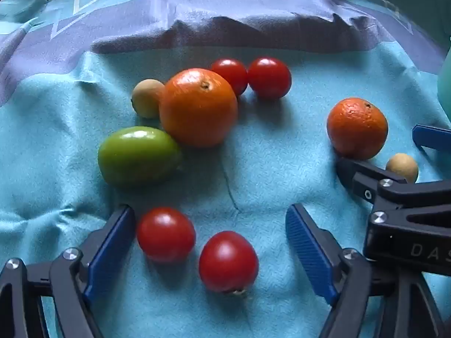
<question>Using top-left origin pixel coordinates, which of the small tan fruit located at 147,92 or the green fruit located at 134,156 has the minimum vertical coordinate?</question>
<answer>the small tan fruit</answer>
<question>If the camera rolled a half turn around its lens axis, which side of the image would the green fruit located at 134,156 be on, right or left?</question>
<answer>right</answer>
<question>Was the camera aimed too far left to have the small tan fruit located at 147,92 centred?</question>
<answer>no</answer>
